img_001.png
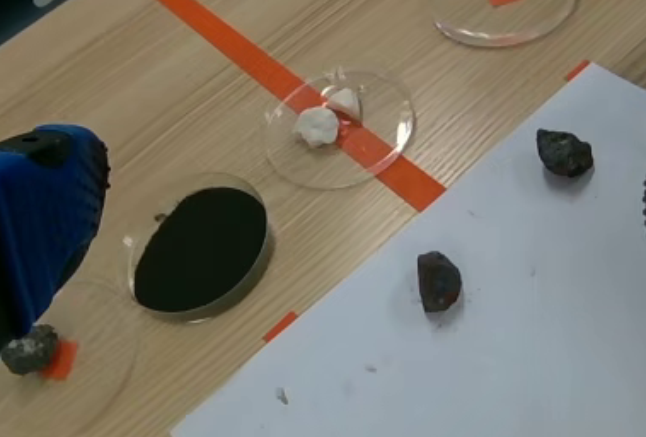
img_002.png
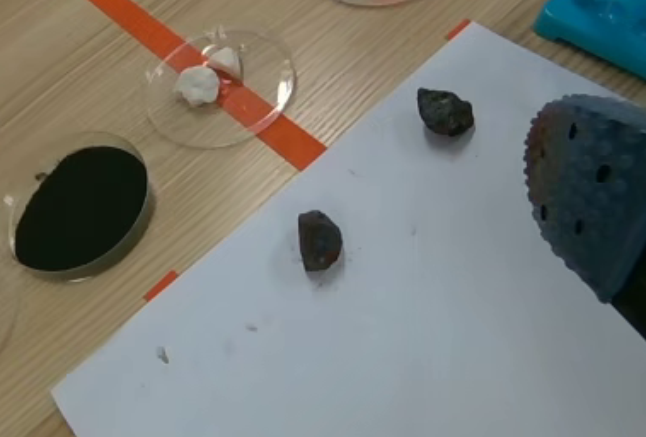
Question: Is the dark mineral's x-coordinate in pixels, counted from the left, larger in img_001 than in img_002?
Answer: yes

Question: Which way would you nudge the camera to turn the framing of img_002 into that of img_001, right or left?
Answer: left

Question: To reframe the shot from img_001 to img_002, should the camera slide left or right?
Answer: right

